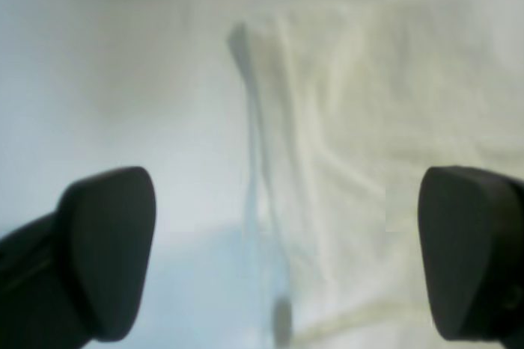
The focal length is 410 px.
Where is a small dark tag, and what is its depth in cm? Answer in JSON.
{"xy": [281, 321], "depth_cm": 16.3}
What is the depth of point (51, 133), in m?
0.174
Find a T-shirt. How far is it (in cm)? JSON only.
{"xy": [484, 93], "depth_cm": 17.9}
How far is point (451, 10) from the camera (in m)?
0.185
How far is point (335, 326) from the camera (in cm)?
16.3
